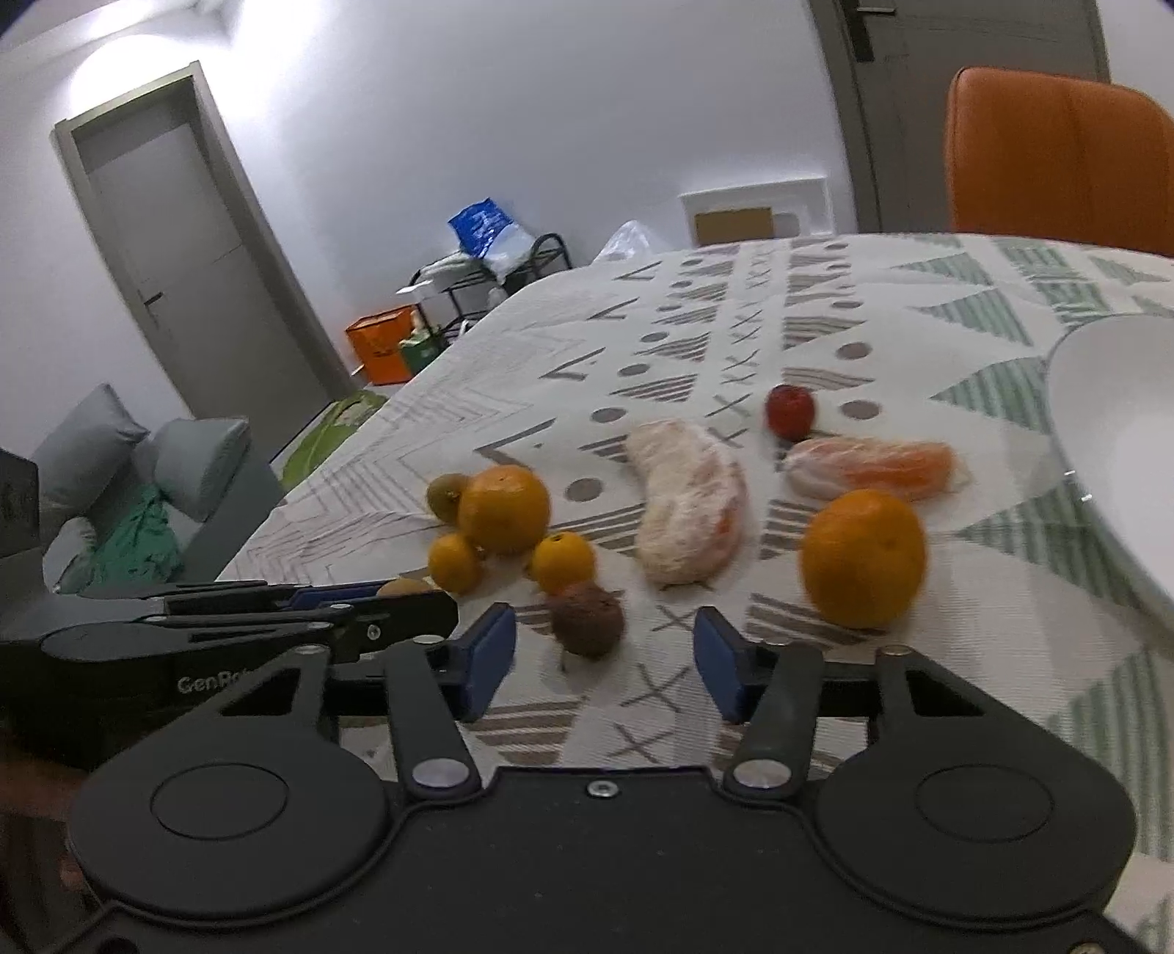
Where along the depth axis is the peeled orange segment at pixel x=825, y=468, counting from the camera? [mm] 192 millimeters.
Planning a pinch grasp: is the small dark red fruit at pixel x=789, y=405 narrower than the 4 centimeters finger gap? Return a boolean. True
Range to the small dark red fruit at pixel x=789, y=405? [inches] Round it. 9 inches.
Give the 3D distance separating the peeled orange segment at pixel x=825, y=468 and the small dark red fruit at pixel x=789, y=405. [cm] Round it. 4 centimeters.
